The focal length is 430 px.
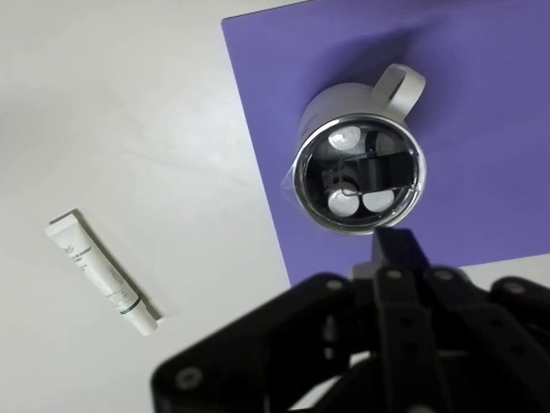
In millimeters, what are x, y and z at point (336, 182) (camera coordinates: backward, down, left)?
(-278, -16, -40)

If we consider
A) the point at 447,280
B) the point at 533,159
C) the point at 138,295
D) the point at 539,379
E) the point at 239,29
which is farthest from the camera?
the point at 138,295

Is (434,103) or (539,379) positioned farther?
(434,103)

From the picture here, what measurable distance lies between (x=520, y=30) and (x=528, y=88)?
0.045 metres

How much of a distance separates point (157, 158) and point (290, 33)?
15.5cm

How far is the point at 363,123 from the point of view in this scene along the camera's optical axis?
10.02 inches

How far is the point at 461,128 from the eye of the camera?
347 mm

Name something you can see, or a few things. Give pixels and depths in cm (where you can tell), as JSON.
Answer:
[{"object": "clear lid", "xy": [359, 173]}, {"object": "handle", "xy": [410, 96], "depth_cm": 26.0}]

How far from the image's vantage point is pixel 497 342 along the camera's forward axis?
0.087 metres

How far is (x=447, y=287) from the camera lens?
0.385 feet

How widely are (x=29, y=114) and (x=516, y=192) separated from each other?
42.1 centimetres

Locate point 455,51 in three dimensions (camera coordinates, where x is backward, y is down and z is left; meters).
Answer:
(-0.321, -0.120, -0.139)

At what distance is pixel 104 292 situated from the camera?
436 millimetres

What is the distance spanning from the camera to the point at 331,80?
34.1 cm

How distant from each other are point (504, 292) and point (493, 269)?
333mm

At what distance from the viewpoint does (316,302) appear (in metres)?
0.111

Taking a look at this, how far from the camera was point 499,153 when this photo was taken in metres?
0.354

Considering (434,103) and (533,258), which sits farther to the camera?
(533,258)
